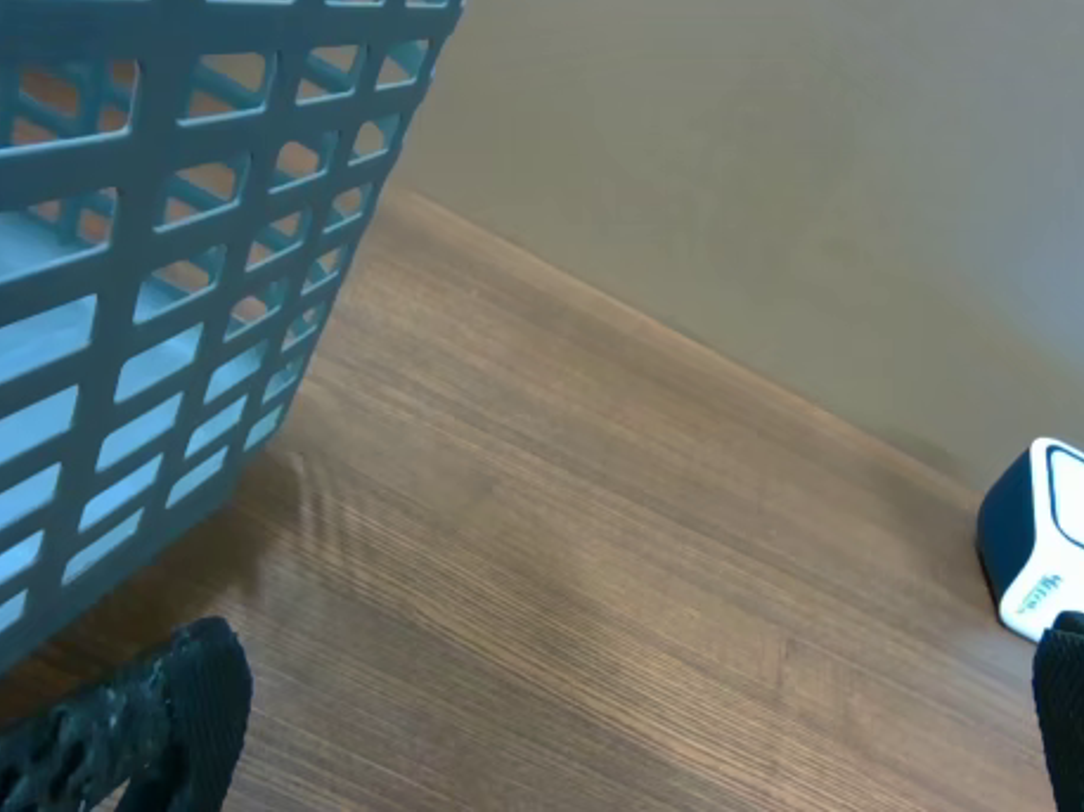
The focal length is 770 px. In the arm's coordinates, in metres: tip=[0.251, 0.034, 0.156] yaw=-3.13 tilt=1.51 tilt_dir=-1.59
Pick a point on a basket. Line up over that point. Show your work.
Basket: at (102, 271)
Going straight down, the gripper lands: below the picture
Gap right in the picture ~ -0.100 m
Gap up in the picture ~ 0.067 m
Picture right, in the arm's axes = (cos(yaw), sin(yaw)) = (cos(-3.13), sin(-3.13)) = (-1.000, -0.012)
Picture up, in the arm's axes = (-sin(yaw), cos(yaw)) = (0.012, -1.000)
Move = gap right * picture right + gap up * picture up = -0.100 * (-1.000, -0.012) + 0.067 * (0.012, -1.000) = (0.101, -0.066) m
New position = tip + move = (0.251, 0.034) + (0.101, -0.066) = (0.352, -0.032) m
Length of the move = sqrt(0.101**2 + (-0.066)**2) = 0.121 m
Lined up to begin with (within 0.02 m)? 0.121 >= 0.02, so no
